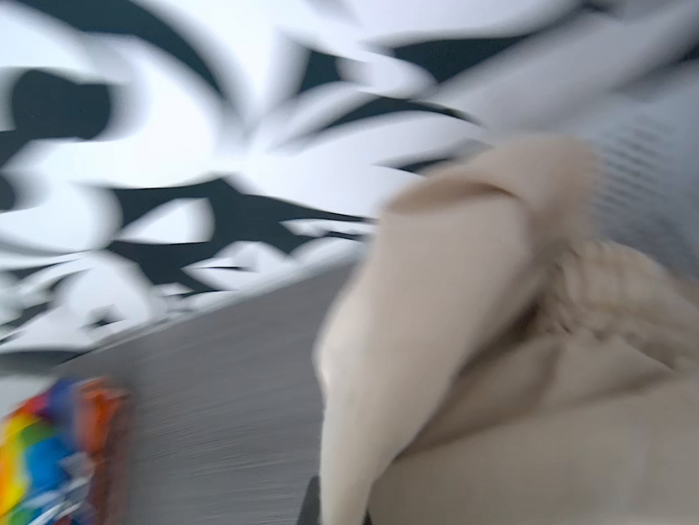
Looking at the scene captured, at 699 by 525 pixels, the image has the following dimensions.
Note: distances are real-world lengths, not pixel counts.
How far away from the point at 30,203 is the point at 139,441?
39.2 cm

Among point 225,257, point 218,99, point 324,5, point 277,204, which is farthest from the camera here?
point 225,257

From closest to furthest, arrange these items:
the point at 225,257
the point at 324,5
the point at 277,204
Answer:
1. the point at 324,5
2. the point at 277,204
3. the point at 225,257

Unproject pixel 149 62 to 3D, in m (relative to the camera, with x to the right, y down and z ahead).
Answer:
(-0.141, -0.131, 0.266)

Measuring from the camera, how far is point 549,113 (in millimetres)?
344

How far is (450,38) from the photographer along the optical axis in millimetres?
278

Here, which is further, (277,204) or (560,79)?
(277,204)

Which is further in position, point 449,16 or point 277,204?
point 277,204

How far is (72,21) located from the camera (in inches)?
9.30

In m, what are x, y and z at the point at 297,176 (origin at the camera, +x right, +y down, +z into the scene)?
(-0.053, -0.079, 0.380)

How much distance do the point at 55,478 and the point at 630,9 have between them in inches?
31.04

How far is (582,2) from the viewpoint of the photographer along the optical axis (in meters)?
0.27

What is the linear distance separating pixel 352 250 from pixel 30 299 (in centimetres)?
46.2

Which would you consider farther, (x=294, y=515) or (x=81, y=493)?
(x=81, y=493)

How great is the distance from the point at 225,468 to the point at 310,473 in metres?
0.14

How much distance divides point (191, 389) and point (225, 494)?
0.516ft

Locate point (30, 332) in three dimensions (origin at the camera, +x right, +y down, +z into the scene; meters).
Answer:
(-0.532, 0.109, 0.613)

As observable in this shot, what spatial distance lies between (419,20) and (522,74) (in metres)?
0.10

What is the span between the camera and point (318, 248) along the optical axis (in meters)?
0.49

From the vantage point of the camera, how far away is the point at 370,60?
285 mm

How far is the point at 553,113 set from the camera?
1.129 ft

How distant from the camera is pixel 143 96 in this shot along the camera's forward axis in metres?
0.29

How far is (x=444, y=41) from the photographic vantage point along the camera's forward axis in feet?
0.92
